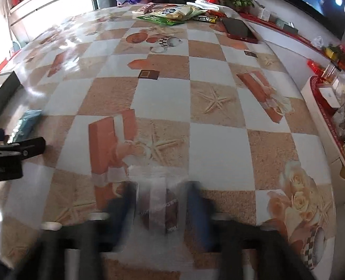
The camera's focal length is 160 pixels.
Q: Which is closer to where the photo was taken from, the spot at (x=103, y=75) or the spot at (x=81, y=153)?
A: the spot at (x=81, y=153)
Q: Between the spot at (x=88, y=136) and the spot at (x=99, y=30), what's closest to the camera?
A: the spot at (x=88, y=136)
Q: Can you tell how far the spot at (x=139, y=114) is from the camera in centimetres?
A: roughly 16.0 cm
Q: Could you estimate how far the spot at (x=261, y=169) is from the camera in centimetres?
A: roughly 13.4 cm
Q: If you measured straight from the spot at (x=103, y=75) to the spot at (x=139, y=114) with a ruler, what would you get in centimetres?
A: roughly 9.3 cm
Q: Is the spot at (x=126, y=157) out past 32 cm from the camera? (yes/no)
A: no
